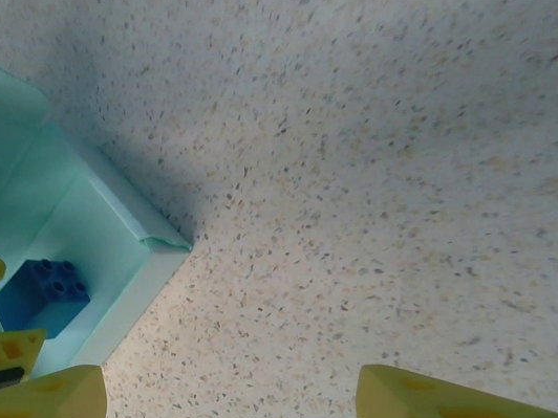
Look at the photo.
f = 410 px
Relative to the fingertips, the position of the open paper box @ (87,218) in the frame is higher.
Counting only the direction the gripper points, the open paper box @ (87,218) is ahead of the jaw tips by 17 cm.
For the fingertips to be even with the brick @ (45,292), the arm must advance 12 cm.
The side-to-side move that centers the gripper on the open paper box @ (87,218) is 9 cm left.
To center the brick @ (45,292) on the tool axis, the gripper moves 10 cm left and 6 cm down.
